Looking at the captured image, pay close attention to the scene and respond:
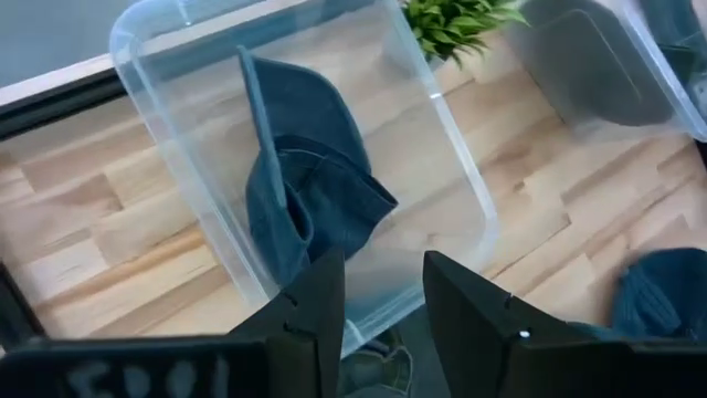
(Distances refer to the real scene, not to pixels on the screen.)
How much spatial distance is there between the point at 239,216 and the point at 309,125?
117 millimetres

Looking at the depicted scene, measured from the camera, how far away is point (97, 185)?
33.2 cm

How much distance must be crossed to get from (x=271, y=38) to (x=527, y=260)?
1.340 ft

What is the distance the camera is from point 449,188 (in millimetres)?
434

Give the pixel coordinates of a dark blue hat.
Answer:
(295, 190)

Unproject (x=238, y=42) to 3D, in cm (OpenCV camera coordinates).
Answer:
(-12.3, -16.6, 36.9)

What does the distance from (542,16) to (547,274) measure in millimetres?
318

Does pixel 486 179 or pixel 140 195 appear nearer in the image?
pixel 140 195

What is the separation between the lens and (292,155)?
1.154 feet

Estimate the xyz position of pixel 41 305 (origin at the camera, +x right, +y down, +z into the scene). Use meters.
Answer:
(-0.281, 0.092, 0.316)

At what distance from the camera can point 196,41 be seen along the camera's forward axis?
13.89 inches

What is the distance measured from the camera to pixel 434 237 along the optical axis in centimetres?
42.6

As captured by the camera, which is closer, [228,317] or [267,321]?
[267,321]

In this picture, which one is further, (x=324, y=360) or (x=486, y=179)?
(x=486, y=179)

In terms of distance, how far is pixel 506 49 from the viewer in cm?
46.7

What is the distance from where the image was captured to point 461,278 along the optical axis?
84 mm

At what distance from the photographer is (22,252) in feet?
1.029

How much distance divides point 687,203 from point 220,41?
0.696 metres
